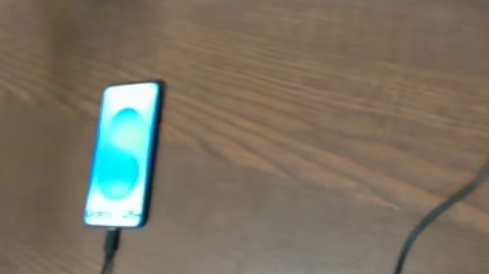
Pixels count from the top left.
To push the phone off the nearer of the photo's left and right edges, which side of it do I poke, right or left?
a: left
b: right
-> b: right
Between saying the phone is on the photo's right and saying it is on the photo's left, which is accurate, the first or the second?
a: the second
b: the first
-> a: the second
